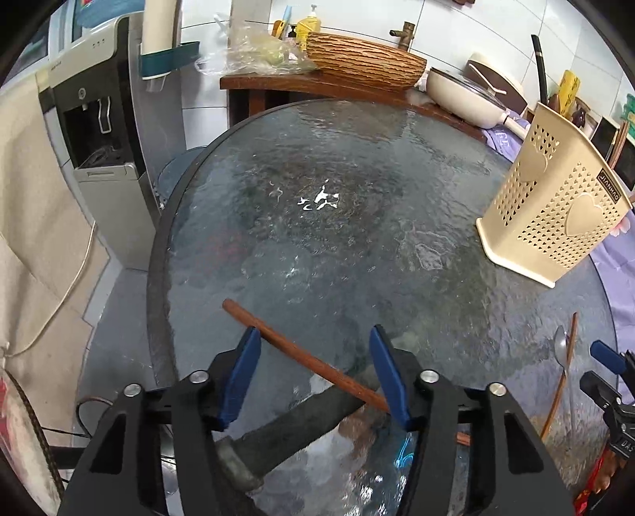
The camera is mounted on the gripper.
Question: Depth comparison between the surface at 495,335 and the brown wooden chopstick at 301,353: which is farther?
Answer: surface at 495,335

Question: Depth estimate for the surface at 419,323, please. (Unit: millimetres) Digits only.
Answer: 149

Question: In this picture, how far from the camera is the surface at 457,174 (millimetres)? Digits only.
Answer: 291

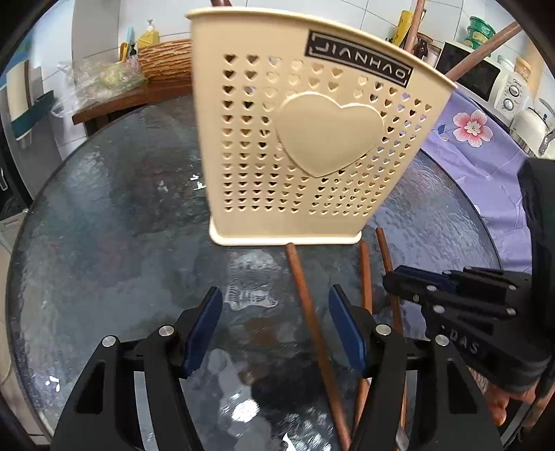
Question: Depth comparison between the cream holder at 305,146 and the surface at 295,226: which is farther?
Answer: surface at 295,226

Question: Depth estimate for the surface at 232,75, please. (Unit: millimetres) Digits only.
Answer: 68

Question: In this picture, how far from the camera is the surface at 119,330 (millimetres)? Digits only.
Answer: 108

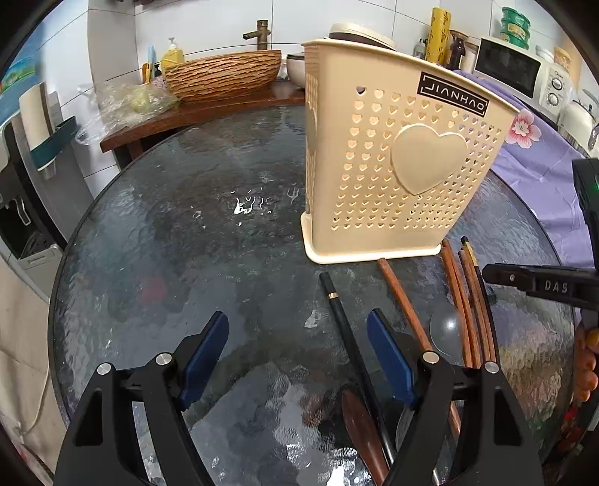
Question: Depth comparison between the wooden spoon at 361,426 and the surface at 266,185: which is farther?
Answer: surface at 266,185

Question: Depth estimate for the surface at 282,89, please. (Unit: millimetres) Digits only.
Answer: 595

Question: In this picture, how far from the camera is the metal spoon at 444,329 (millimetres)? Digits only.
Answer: 134

